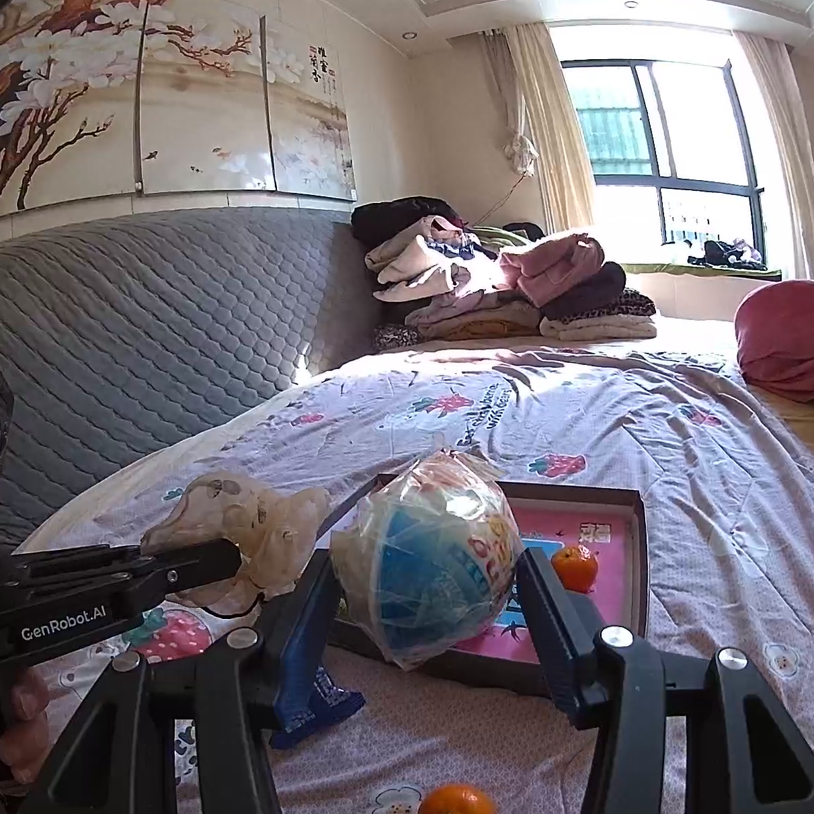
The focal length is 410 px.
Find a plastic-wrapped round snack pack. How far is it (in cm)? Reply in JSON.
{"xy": [429, 552], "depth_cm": 9.9}
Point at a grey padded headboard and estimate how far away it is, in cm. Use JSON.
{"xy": [134, 333], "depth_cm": 70.0}
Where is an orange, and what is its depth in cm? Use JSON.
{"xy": [575, 564], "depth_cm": 29.4}
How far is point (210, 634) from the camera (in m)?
0.298
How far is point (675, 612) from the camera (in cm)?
25.9
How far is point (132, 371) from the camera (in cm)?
70.1
